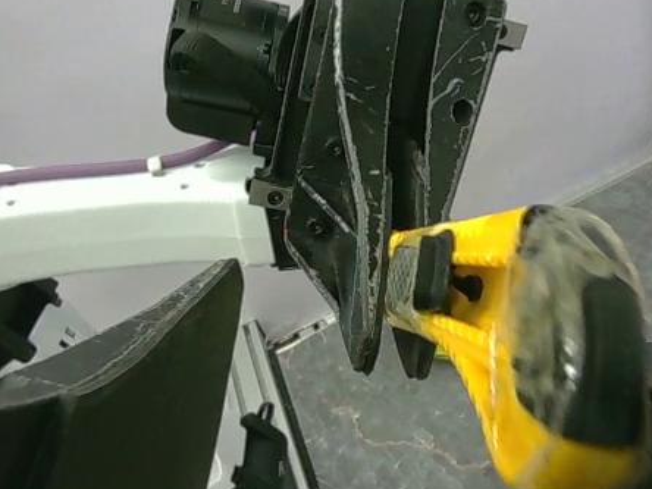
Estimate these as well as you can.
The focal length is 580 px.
- Please say distance from gripper finger tip until the yellow utility knife. I need it in centimeters. Return JSON.
- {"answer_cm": 8.9}
